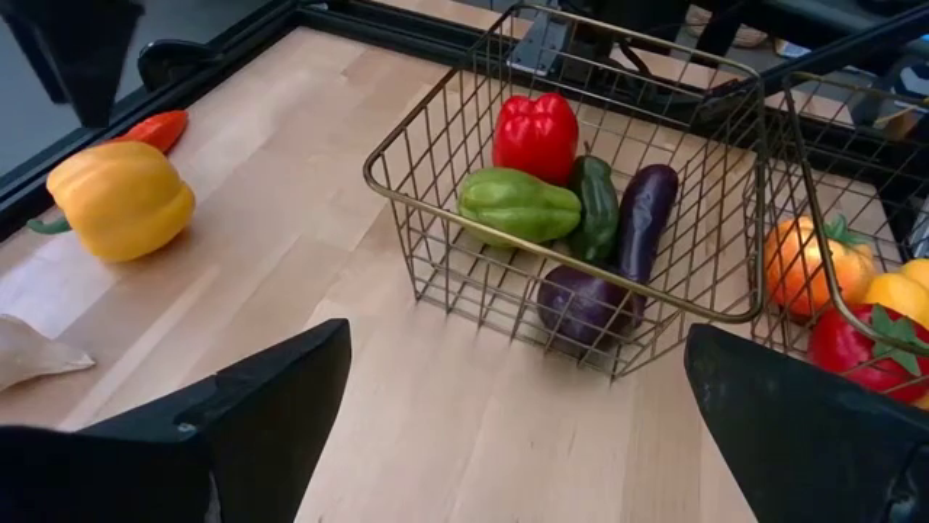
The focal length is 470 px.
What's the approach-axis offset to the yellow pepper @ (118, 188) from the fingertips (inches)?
About 8.2 inches.
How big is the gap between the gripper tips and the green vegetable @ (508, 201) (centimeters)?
It's 25.2 centimeters.
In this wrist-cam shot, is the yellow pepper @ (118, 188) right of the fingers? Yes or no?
No
